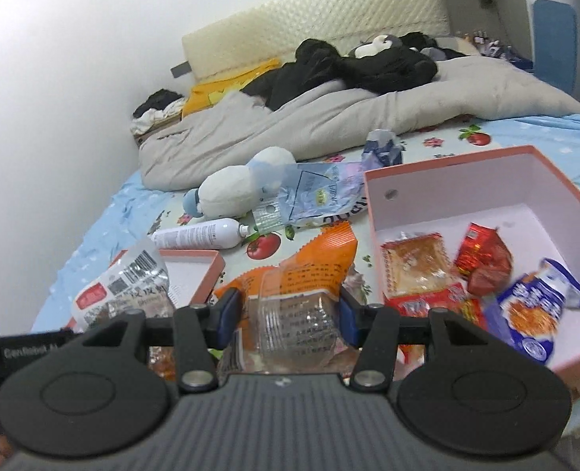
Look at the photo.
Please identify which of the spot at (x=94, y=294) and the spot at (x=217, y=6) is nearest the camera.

spot at (x=94, y=294)

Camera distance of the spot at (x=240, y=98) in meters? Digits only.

1.09

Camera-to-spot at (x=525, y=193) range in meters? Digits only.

0.39

